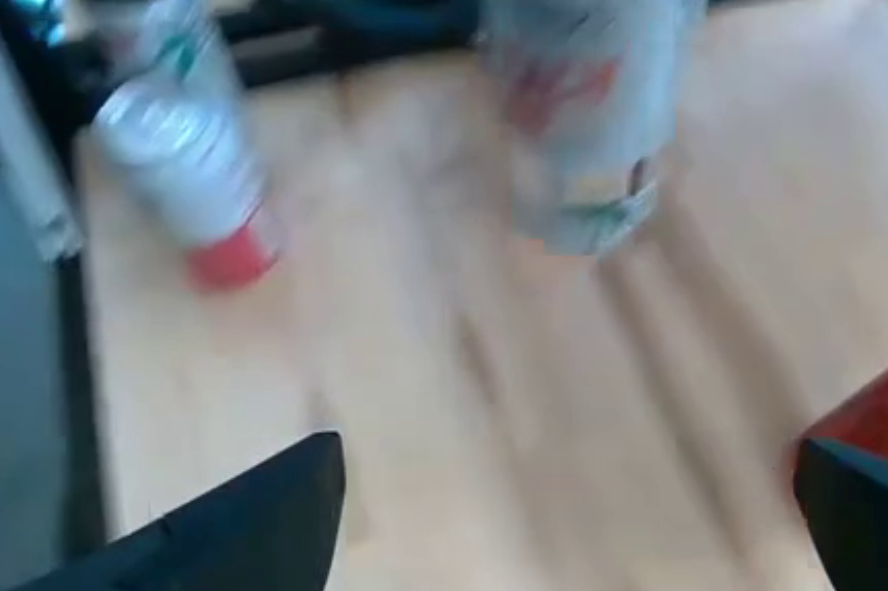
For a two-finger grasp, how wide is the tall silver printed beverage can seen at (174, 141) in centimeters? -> The real-world width of the tall silver printed beverage can seen at (174, 141) is close to 6.3 centimetres.
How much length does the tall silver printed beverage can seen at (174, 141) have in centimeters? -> Measured along its longest side, the tall silver printed beverage can seen at (174, 141) is about 12.8 centimetres.
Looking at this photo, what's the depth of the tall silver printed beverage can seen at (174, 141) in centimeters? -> The camera depth at the tall silver printed beverage can seen at (174, 141) is 33.1 centimetres.
